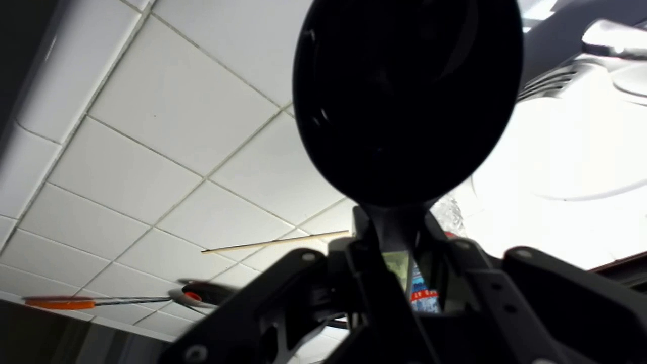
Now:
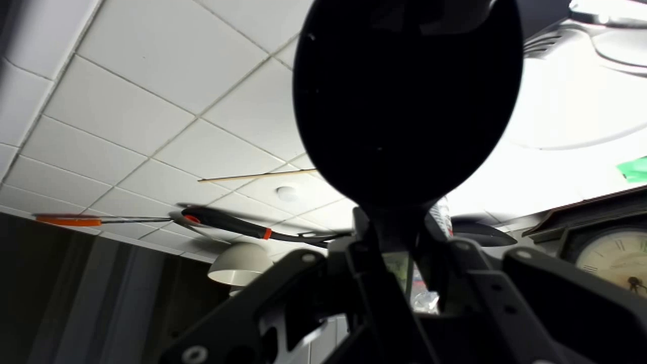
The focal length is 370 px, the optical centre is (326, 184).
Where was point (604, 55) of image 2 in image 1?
[624, 89]
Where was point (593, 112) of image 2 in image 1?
[616, 156]
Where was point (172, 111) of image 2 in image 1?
[179, 174]
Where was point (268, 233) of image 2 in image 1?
hidden
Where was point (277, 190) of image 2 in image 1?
hidden
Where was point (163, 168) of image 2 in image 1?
[166, 238]
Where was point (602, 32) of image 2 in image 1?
[622, 66]
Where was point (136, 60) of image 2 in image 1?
[146, 119]
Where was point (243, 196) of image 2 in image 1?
[249, 268]
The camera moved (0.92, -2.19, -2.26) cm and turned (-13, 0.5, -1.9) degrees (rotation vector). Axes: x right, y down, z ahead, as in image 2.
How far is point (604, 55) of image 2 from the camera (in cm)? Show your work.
Match in image 1: (624, 89)
Lens distortion: small
Corrected for the turn = (624, 89) rotated by (13, -0.5, 1.9) degrees = (649, 5)
Shift in y = 5 − 55 = -50 px
Pixels from centre = 5 − 184 = -179 px
Depth = (focal length × move down − pixels from centre × move ahead) / shift = (370 × (-2.19) − (-179) × (-2.26)) / (-50) = (-810.3 − 404.54) / (-50) = -1214.84 / (-50) = 24.3 cm
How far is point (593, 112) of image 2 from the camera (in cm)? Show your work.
Match in image 1: (616, 156)
Lens distortion: small
Corrected for the turn = (616, 156) rotated by (13, -0.5, 1.9) degrees = (625, 79)
Shift in y = 79 − 112 = -33 px
Pixels from centre = 79 − 184 = -105 px
Depth = (focal length × move down − pixels from centre × move ahead) / shift = (370 × (-2.19) − (-105) × (-2.26)) / (-33) = (-810.3 − 237.3) / (-33) = -1047.6 / (-33) = 31.7 cm
